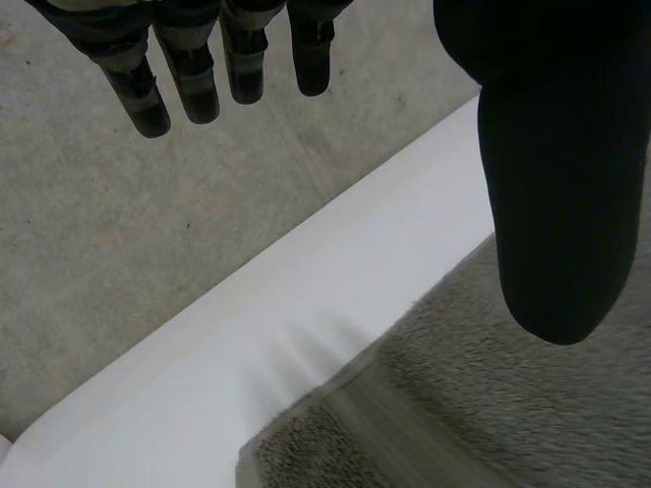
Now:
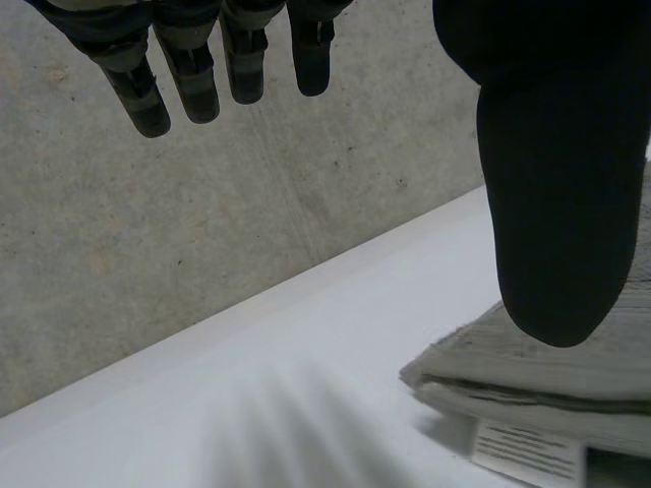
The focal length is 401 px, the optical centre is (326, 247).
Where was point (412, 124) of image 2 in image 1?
[403, 34]
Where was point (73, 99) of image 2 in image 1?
[29, 63]
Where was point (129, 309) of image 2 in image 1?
[148, 282]
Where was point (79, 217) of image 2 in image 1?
[73, 196]
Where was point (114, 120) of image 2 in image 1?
[82, 81]
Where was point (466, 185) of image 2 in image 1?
[466, 93]
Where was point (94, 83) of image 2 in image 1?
[47, 40]
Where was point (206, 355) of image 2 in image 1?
[244, 315]
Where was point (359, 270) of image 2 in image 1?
[378, 203]
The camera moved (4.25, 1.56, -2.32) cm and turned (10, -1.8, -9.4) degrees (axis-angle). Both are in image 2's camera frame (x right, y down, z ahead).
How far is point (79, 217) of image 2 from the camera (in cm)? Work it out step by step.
Same point in image 1: (73, 196)
Lens distortion: small
Corrected for the turn = (73, 196) rotated by (-10, 1.8, 9.4) degrees = (100, 228)
Parallax in x = 100 - 79 = 21 px
Pixels from centre = 100 - 326 = -226 px
Depth = (focal length * move right - pixels from centre * move ahead) / parallax = (401 * 4.25 - (-226) * (-2.32)) / 21 = (1704.25 - 524.32) / 21 = 1179.93 / 21 = 56.2 cm
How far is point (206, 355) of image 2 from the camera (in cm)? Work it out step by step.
Same point in image 1: (244, 315)
Lens distortion: small
Corrected for the turn = (244, 315) rotated by (-10, 1.8, 9.4) degrees = (238, 375)
Parallax in x = 238 - 206 = 32 px
Pixels from centre = 238 - 326 = -88 px
Depth = (focal length * move right - pixels from centre * move ahead) / parallax = (401 * 4.25 - (-88) * (-2.32)) / 32 = (1704.25 - 204.16) / 32 = 1500.09 / 32 = 46.9 cm
